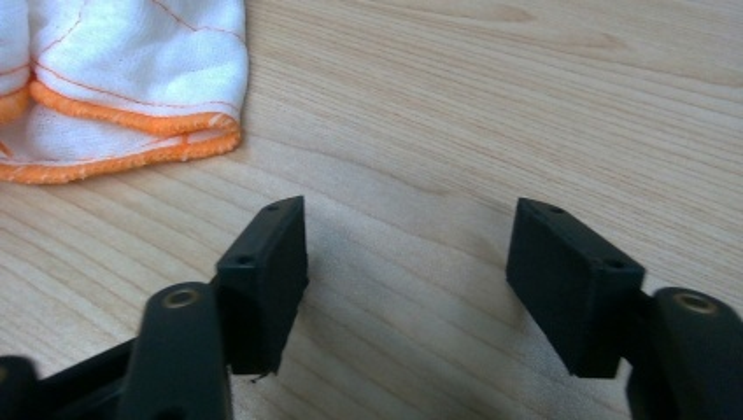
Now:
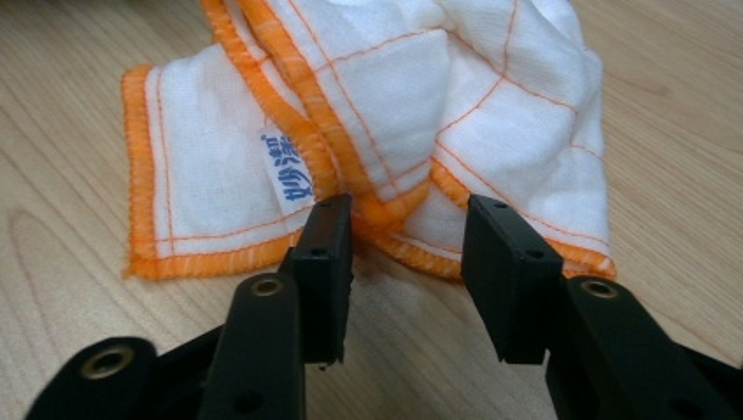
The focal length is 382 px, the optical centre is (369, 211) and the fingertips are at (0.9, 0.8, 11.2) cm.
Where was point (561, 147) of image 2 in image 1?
[164, 31]
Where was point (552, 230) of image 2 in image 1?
[175, 108]
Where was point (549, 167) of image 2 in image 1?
[140, 51]
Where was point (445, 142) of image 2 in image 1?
[44, 60]
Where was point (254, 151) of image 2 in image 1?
out of view
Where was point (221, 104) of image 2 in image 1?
out of view
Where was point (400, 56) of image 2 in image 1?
out of view
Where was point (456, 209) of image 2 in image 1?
[67, 119]
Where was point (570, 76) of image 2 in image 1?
out of view
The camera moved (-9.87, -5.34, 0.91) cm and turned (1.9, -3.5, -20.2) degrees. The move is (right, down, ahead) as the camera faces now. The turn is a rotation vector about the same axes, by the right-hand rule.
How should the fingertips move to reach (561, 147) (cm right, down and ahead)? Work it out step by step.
Same point in image 1: (164, 31)
Lens distortion: small
With the camera's turn undone = (164, 31) rotated by (-1.9, 3.5, 20.2) degrees = (264, -3)
Disparity in x = 264 - 561 = -297 px
Pixels from centre = 264 - 369 = -105 px
Depth = (focal length * move right - pixels from centre * move ahead) / disparity = (382 * (-9.87) - (-105) * 0.91) / (-297) = (-3770.34 - (-95.55)) / (-297) = -3674.79 / (-297) = 12.4 cm
Right of the camera = (x - centre x) * depth / focal length = (561 - 369) * 12.4 / 382 = 6.2 cm
Down from the camera = (y - centre y) * depth / focal length = (147 - 211) * 12.4 / 382 = -2.1 cm
Offset = (right, down, depth) - fingertips = (6.2, -2.1, 12.4) - (0.9, 0.8, 11.2) = (5.3, -2.9, 1.2) cm
Between the fingers? no
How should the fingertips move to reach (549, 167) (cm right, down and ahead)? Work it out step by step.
Same point in image 1: (140, 51)
Lens distortion: small
With the camera's turn undone = (140, 51) rotated by (-1.9, 3.5, 20.2) degrees = (237, 8)
Disparity in x = 237 - 549 = -312 px
Pixels from centre = 237 - 369 = -132 px
Depth = (focal length * move right - pixels from centre * move ahead) / disparity = (382 * (-9.87) - (-132) * 0.91) / (-312) = (-3770.34 - (-120.12)) / (-312) = -3650.22 / (-312) = 11.7 cm
Right of the camera = (x - centre x) * depth / focal length = (549 - 369) * 11.7 / 382 = 5.5 cm
Down from the camera = (y - centre y) * depth / focal length = (167 - 211) * 11.7 / 382 = -1.3 cm
Offset = (right, down, depth) - fingertips = (5.5, -1.3, 11.7) - (0.9, 0.8, 11.2) = (4.6, -2.1, 0.5) cm
Between the fingers? no
